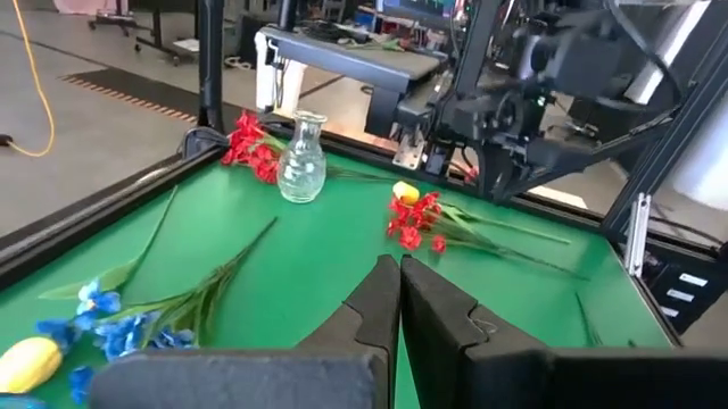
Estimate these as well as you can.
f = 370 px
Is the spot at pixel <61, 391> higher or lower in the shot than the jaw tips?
The spot at pixel <61, 391> is lower in the shot.
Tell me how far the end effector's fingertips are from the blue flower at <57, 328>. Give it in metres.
0.326 meters in a straight line.
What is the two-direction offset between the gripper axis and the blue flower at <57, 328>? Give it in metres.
The gripper should go 0.259 meters left and 0.136 meters down.
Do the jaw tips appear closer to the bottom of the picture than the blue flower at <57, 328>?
No.
